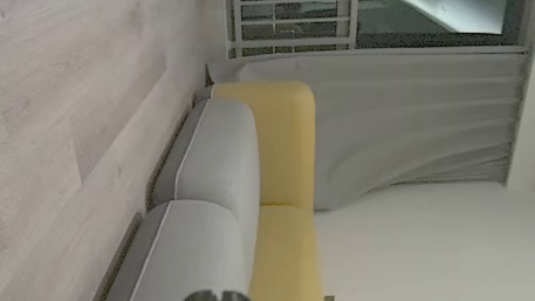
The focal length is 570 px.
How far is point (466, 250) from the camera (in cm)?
328.4
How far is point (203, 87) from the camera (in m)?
3.42
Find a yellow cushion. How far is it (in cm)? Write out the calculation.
Pixel: (279, 101)
Endpoints: (263, 82), (263, 204)
Size in the image = 204 - 82 = 122 px
Actual size ≈ 64.4 cm
Distance from the camera = focal length × actual size / size in the image = 570 × 64.4 / 122 = 300.9 cm
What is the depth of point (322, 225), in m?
3.54
